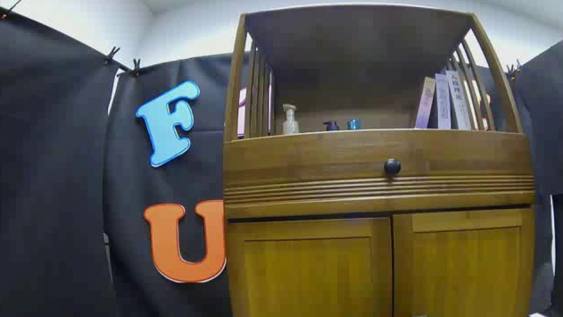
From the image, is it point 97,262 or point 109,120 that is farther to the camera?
point 109,120

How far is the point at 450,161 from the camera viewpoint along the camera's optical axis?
0.393 meters

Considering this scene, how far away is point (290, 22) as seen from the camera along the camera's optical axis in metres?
0.630

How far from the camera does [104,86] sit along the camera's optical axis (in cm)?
89.6

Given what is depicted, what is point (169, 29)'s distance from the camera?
1181mm

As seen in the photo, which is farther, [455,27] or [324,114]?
[324,114]

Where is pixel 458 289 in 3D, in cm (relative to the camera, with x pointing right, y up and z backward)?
(27.8, -22.4, -34.0)

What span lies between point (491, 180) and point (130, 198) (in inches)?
39.71

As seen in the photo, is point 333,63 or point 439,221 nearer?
point 439,221

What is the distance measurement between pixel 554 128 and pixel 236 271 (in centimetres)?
125.4

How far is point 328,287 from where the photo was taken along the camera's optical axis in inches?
15.12

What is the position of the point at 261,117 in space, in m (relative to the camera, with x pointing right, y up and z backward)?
(-0.050, 0.118, -0.711)

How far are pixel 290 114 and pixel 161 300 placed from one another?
0.788 m

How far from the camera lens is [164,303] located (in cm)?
79.4

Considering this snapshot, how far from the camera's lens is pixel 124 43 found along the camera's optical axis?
1.122 metres

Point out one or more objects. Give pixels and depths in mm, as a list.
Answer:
- wooden shoe cabinet (375, 193): 402 mm

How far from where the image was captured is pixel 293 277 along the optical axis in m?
0.398

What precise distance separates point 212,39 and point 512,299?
53.14 inches
